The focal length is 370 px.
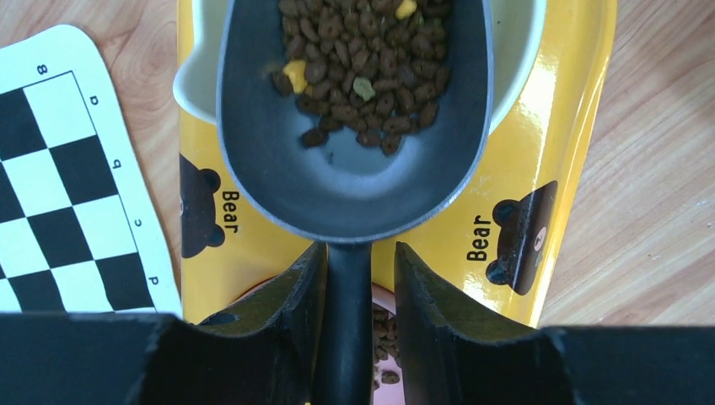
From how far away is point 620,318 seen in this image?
195mm

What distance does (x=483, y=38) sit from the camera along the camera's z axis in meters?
0.110

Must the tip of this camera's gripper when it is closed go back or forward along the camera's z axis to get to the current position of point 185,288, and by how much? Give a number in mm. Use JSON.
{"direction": "forward", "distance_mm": 38}

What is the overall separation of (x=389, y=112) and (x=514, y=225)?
0.069 m

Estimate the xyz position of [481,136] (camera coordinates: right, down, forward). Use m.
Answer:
(0.035, -0.021, 0.109)

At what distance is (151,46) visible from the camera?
0.650 ft

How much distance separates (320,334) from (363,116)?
80mm

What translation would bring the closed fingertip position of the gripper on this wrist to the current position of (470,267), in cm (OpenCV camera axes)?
(4.7, 0.9, 0.6)

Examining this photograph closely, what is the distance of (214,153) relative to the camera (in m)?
0.162

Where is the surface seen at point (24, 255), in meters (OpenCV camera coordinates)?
(-0.229, 0.033, 0.243)

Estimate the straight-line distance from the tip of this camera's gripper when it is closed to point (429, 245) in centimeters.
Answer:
3.0

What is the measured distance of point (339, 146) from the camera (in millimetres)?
145

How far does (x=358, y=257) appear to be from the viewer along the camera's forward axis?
123mm

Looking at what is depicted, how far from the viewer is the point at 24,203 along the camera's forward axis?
23.4 cm

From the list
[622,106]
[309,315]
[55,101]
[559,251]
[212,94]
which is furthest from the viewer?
[55,101]

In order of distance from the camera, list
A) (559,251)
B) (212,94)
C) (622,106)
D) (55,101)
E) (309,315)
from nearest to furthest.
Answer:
(309,315), (212,94), (622,106), (559,251), (55,101)

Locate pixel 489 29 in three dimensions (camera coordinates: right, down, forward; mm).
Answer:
(38, -53, 108)

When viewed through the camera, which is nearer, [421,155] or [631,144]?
[421,155]

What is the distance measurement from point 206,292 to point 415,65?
0.469 ft

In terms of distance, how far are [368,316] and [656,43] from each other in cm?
17.7

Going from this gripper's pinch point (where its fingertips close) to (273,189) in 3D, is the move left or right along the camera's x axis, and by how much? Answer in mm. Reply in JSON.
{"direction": "left", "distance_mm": 30}

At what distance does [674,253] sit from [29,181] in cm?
37.5

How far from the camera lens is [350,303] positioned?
116 mm

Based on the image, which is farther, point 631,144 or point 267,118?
point 631,144

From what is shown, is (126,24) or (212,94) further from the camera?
(126,24)

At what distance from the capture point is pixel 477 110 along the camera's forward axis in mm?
114
